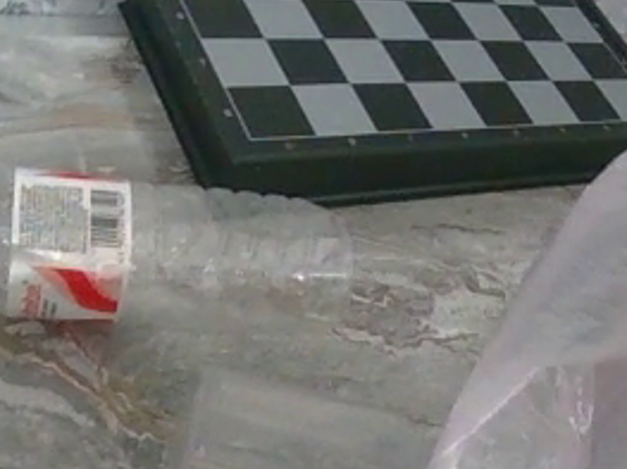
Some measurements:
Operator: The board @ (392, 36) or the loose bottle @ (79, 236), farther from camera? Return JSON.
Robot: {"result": "board"}
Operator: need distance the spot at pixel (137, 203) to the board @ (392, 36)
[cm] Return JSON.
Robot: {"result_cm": 25.8}
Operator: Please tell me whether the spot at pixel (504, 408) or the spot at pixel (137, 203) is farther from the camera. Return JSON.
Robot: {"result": "spot at pixel (137, 203)"}
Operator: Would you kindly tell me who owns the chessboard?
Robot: Sorry, I can't tell from the photo.
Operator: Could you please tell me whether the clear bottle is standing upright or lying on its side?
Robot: Lying on its side.
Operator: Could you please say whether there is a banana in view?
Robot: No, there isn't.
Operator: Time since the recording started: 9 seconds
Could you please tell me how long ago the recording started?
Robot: 9 seconds ago.
